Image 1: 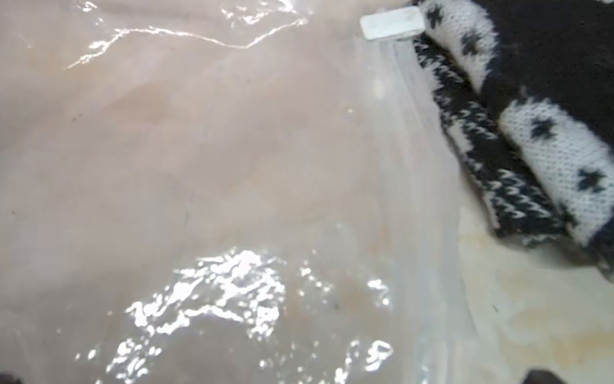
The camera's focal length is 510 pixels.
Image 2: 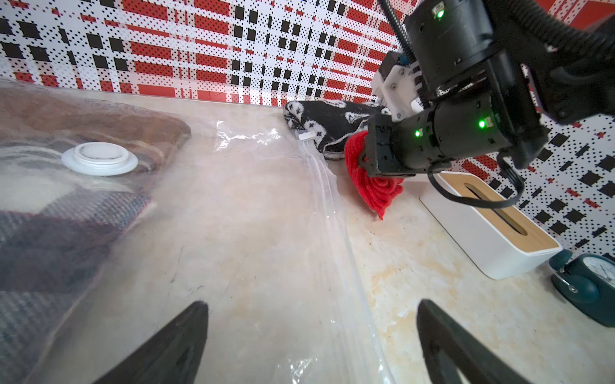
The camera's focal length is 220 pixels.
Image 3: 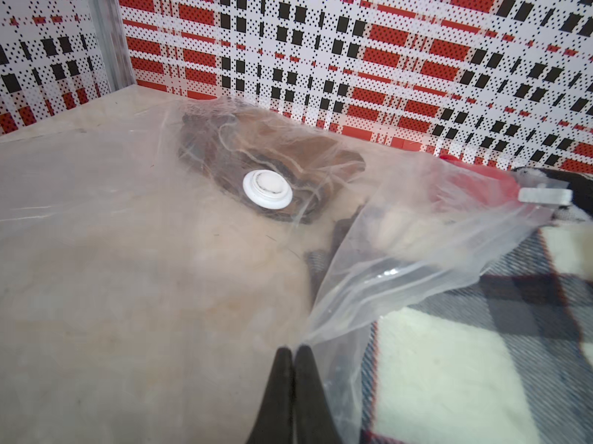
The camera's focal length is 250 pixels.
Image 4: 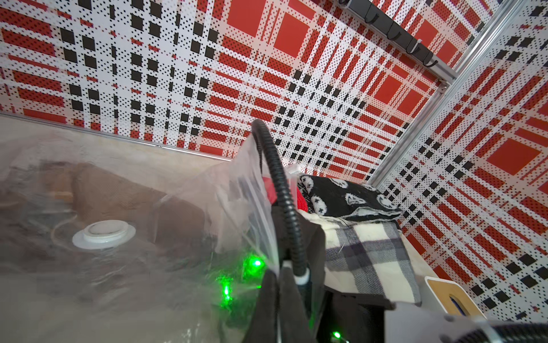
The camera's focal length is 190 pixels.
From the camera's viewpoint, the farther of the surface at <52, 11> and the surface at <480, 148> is the surface at <480, 148>.
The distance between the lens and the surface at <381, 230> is 17.6 inches.
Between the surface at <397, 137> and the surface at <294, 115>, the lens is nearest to the surface at <294, 115>.
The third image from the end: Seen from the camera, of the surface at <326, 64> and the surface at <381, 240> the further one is the surface at <326, 64>.
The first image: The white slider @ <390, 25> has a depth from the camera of 11.8 inches.
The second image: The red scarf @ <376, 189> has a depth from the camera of 12.8 inches.
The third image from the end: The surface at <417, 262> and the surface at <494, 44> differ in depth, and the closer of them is the surface at <494, 44>.
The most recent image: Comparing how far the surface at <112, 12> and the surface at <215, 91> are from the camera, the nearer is the surface at <112, 12>.
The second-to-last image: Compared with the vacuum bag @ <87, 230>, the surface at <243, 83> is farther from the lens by 12.1 inches.
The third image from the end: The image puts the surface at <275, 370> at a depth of 6.8 inches.
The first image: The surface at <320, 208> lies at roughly 9.2 inches from the camera.
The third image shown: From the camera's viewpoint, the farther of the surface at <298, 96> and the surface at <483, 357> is the surface at <298, 96>.
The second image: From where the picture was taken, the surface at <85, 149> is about 8.0 inches away.
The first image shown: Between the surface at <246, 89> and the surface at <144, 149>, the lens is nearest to the surface at <144, 149>.
